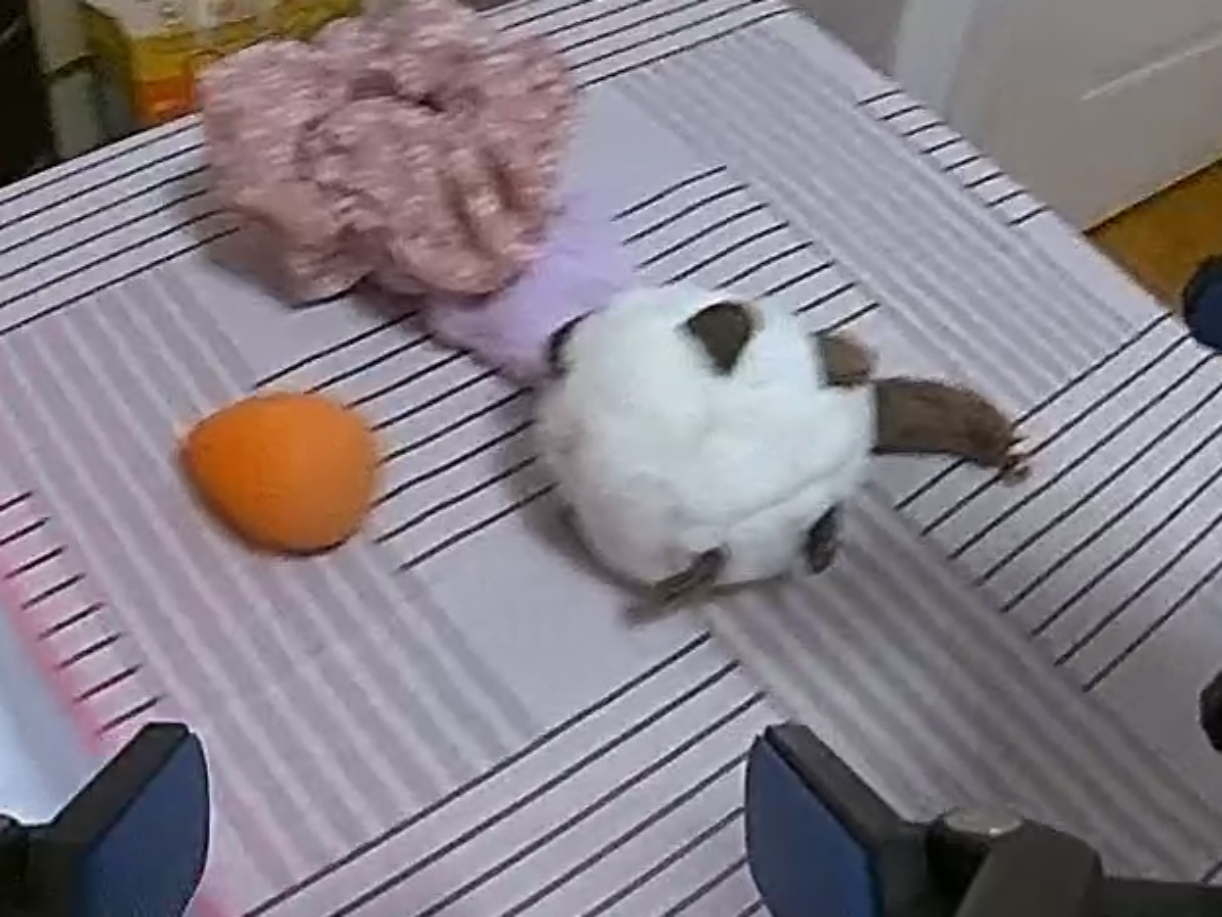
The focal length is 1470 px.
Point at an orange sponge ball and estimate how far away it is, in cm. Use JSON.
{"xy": [275, 469], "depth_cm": 35.9}
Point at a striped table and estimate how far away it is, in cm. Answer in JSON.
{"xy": [486, 735], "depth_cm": 34.8}
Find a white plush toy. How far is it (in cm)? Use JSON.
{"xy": [709, 437], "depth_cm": 33.6}
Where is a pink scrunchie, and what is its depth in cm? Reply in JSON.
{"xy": [396, 167], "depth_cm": 39.2}
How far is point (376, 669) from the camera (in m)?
0.359
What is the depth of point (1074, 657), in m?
0.366
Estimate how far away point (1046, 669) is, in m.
0.364
